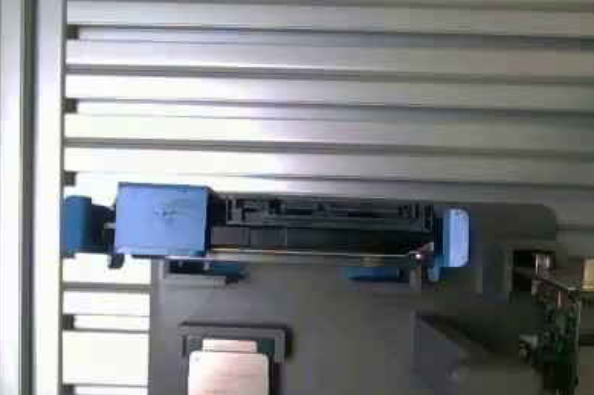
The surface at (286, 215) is sixteen centimetres above the table.
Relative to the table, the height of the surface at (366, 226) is sixteen centimetres.
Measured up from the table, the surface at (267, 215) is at sixteen centimetres.
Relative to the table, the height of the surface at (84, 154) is zero centimetres.
